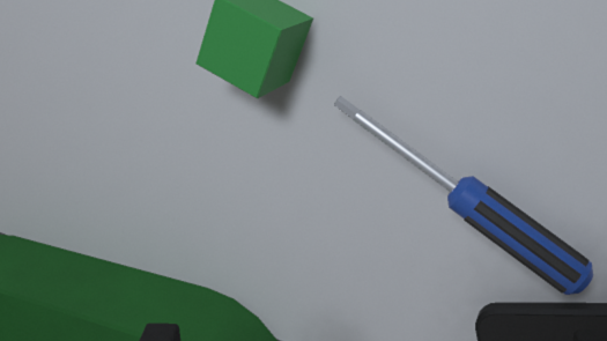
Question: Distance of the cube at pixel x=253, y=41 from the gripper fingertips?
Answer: 12.6 centimetres

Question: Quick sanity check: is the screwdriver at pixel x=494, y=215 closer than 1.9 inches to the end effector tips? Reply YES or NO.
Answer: NO

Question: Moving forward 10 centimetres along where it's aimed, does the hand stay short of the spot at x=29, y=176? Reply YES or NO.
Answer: YES

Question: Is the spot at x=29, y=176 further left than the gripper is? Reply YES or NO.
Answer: YES

